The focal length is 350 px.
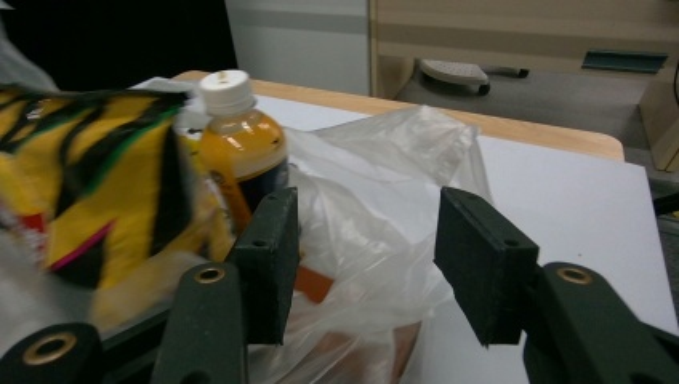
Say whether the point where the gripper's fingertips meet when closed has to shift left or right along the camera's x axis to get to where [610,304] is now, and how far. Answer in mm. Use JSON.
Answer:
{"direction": "right", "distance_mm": 36}

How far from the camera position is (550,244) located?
1.004ft

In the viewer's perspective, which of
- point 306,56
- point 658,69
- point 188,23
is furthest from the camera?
point 306,56

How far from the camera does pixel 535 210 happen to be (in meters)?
0.338

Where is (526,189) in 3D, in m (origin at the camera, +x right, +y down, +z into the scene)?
(0.195, -0.002, 0.361)

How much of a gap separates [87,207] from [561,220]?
14.29 inches

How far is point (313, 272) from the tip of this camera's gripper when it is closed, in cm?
12.6

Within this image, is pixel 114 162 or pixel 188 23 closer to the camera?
pixel 114 162

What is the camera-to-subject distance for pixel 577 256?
0.294 metres

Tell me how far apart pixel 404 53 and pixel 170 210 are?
157.0cm

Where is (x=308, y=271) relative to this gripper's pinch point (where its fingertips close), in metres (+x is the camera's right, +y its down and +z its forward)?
(-0.029, 0.046, 0.115)

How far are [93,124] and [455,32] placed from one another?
1486 mm

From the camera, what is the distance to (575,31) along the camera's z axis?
1161mm

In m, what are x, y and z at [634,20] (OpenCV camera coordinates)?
(0.915, -0.531, 1.071)

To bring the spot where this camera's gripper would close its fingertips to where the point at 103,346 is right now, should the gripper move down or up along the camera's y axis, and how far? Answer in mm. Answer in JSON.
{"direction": "down", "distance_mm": 19}

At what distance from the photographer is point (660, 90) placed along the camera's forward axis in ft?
4.722

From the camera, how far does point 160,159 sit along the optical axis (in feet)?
0.286

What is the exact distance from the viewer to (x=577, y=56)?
3.954 feet

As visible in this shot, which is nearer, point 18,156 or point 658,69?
point 18,156

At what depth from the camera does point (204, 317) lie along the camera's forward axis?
0.055 metres

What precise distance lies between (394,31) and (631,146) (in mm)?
1071

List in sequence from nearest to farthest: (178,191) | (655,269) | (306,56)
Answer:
(178,191) < (655,269) < (306,56)

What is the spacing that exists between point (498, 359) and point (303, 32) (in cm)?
163.7

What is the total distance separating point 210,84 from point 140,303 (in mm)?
149

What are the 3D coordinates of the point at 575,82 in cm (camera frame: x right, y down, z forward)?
(127.7, -59.0, 186.2)

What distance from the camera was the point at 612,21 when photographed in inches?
43.24
